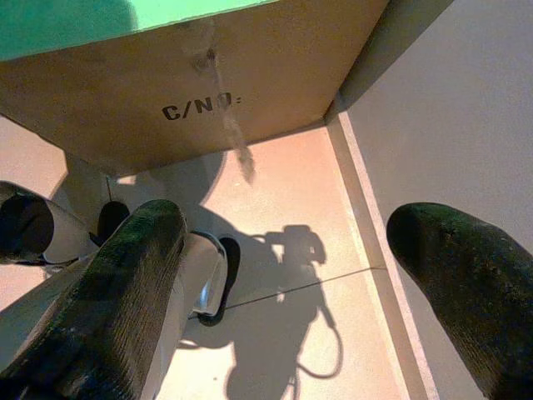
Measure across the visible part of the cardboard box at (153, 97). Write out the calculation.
Real size: about 44.7 cm
Endpoints: (25, 126), (358, 53)
Apparent size = sqrt((358 - 25)^2 + (126 - 53)^2) = 341 px
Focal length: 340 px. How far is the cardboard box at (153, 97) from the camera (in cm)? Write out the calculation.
Depth = focal length * real size / apparent size = 340 * 44.7 / 341 = 44.6 cm
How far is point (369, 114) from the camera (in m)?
0.62
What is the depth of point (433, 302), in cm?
8.7
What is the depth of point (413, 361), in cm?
63.6
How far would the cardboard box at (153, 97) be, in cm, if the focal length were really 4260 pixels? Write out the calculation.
Depth = focal length * real size / apparent size = 4260 * 44.7 / 341 = 558.4 cm
